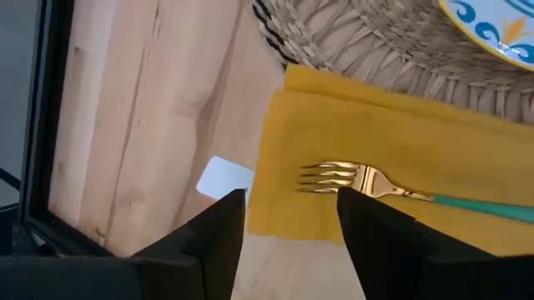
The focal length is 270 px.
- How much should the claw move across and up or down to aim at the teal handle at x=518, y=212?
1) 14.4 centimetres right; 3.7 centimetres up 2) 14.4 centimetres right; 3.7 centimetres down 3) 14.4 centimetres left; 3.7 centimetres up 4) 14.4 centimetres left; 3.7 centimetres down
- 2
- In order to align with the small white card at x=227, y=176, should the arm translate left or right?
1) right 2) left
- 2
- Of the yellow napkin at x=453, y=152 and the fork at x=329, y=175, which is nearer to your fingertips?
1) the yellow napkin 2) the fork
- 2
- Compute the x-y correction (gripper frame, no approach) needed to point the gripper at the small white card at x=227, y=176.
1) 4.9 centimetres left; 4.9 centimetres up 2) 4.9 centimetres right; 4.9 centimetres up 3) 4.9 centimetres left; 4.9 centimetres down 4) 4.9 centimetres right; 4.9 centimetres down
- 3
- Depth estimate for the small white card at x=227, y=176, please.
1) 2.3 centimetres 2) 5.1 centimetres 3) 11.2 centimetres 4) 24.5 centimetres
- 4
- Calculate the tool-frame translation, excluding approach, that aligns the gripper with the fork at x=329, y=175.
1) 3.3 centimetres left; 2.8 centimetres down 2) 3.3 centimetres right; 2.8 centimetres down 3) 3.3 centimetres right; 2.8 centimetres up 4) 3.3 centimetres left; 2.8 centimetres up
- 2
